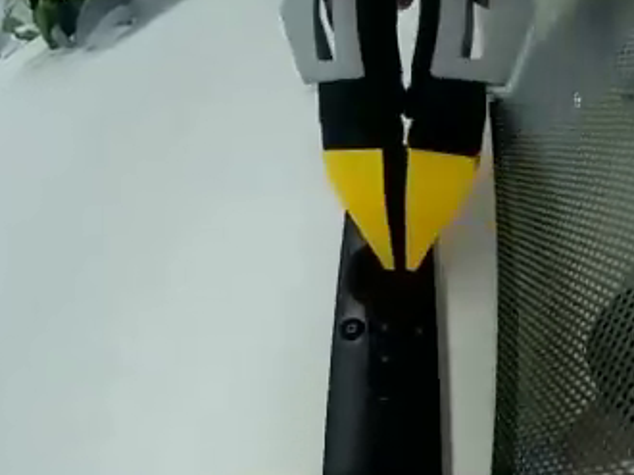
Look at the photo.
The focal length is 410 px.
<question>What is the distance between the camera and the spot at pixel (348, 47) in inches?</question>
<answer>About 4.6 in</answer>
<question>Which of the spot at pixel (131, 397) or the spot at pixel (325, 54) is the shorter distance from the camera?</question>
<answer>The spot at pixel (325, 54)</answer>
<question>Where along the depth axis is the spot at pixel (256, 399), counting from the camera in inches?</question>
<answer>About 5.7 in</answer>
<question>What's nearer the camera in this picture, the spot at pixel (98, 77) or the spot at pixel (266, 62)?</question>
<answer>The spot at pixel (266, 62)</answer>
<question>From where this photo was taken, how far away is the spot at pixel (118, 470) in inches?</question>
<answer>About 5.2 in</answer>
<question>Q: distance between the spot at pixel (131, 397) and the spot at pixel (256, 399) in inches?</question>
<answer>About 2.3 in</answer>
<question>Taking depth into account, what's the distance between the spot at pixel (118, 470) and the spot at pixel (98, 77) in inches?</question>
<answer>About 16.0 in</answer>
